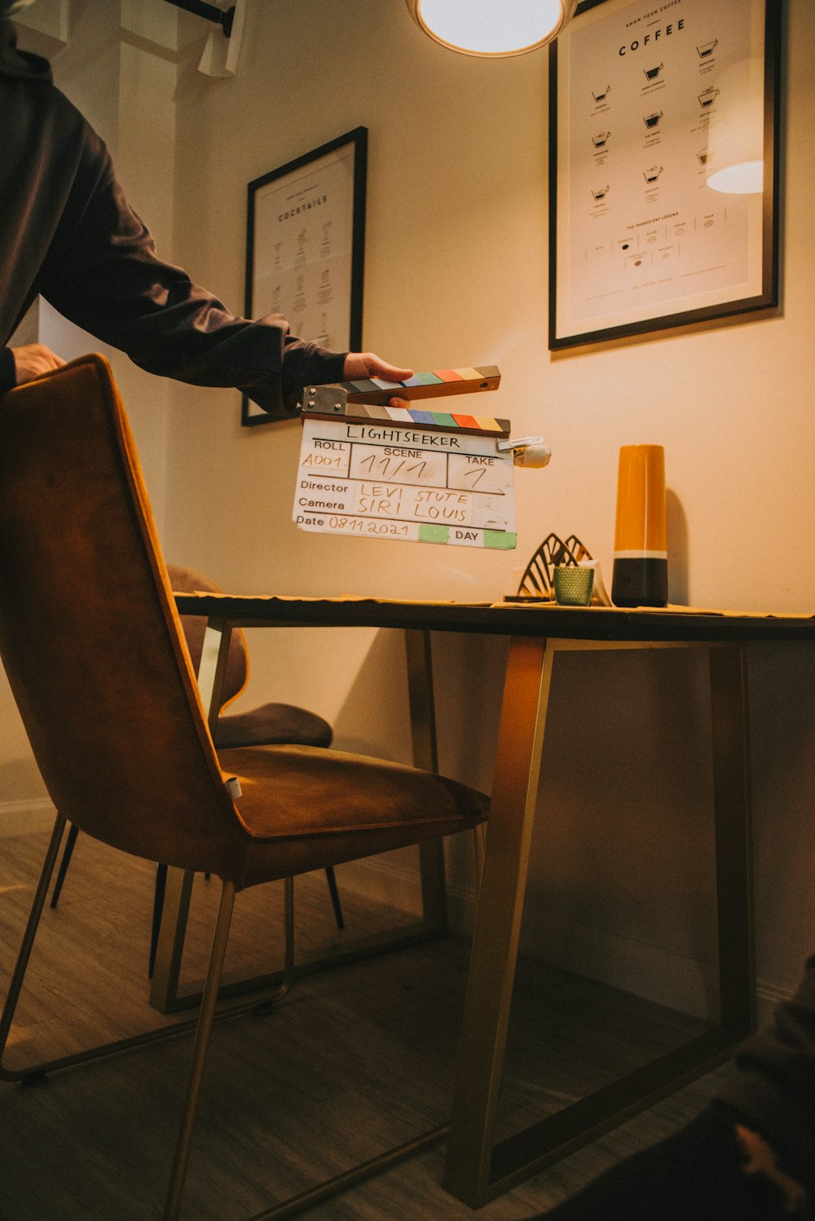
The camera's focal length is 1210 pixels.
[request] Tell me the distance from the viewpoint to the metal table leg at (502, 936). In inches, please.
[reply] Estimated at 61.4 inches.
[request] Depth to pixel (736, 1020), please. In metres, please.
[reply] Maybe 1.980 metres.
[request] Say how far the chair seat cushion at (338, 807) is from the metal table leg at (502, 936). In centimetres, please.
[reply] I get 26.9 centimetres.
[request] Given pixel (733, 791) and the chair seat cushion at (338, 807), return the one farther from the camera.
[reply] Pixel (733, 791) sits farther back.
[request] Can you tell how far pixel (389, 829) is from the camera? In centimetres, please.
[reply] Pixel (389, 829) sits about 160.1 centimetres away.
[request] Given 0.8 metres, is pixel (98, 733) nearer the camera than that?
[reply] No
